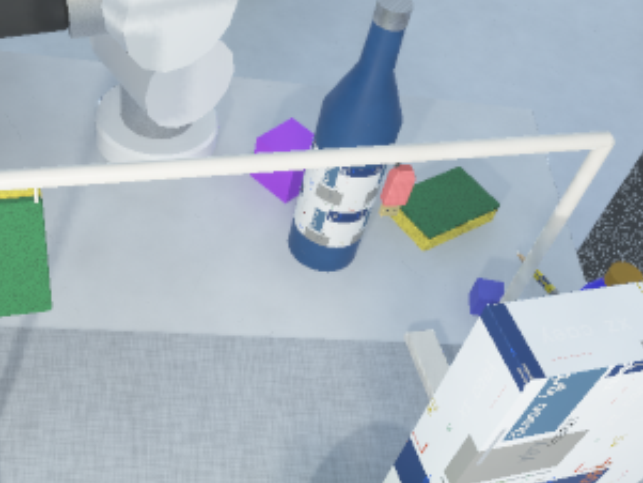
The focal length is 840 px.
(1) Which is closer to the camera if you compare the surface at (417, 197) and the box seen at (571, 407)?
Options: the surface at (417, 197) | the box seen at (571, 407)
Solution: the box seen at (571, 407)
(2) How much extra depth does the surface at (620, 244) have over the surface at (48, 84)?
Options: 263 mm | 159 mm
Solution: 263 mm
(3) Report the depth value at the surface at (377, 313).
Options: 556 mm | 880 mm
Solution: 880 mm
